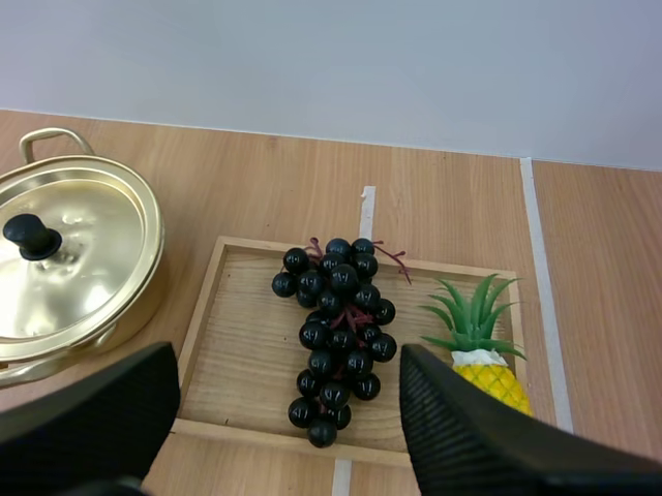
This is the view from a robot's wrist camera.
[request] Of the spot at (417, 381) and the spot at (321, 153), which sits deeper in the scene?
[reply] The spot at (321, 153)
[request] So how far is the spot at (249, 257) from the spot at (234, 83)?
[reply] 6.9 inches
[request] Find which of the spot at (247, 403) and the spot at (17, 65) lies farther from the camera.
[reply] The spot at (17, 65)
